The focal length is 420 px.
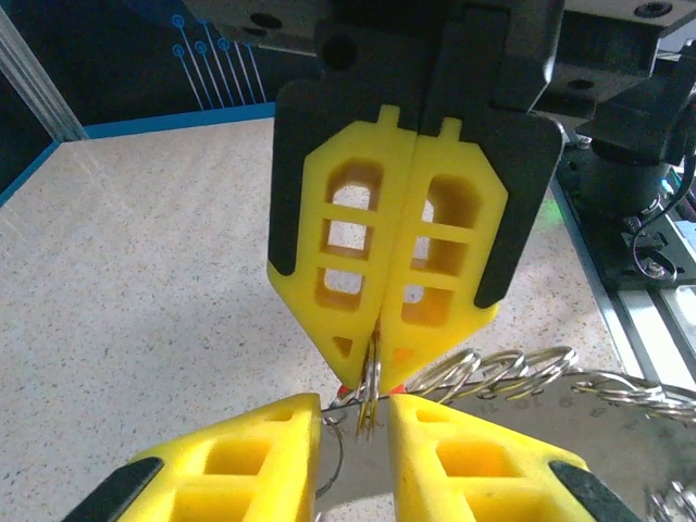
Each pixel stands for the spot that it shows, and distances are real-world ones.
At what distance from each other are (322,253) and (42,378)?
15.68 inches

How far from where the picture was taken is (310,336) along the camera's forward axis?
9.6cm

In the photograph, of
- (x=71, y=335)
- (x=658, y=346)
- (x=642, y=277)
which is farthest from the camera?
(x=71, y=335)

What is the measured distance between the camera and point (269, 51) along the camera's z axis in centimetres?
62.3

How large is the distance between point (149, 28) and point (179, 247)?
0.374 metres

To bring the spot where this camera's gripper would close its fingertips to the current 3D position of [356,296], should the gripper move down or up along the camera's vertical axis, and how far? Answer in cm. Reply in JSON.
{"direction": "up", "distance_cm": 2.6}

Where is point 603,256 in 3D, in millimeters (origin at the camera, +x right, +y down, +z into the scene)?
(214, -4, 352)

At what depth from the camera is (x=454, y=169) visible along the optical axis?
0.078 metres

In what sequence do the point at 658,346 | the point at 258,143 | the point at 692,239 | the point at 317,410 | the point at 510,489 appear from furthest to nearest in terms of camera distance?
the point at 258,143 > the point at 692,239 > the point at 658,346 > the point at 317,410 > the point at 510,489

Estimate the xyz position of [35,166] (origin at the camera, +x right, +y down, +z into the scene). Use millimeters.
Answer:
(-501, -150, 671)

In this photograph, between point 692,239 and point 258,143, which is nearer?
point 692,239

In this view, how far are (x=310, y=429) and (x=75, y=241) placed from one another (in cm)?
52.6

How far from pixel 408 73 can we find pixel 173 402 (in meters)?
0.330

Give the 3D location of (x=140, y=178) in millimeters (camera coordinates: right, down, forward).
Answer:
(-280, -110, 570)

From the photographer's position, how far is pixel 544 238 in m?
0.384

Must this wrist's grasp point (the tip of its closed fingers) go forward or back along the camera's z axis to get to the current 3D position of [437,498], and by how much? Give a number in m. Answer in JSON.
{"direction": "back", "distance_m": 0.038}

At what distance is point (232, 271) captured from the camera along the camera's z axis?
1.382 ft

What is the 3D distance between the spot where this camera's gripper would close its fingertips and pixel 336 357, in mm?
13

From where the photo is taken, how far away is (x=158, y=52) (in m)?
0.636

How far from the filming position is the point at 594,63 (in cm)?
9.2

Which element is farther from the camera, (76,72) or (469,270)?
(76,72)

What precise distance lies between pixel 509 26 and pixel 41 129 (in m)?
0.852

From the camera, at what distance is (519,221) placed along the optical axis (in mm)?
82

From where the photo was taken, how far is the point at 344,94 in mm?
75

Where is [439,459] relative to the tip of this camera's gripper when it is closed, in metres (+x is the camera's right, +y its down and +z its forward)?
(0.014, -0.001, -0.023)

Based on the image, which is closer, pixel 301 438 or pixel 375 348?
pixel 301 438

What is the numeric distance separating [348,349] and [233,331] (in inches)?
11.51
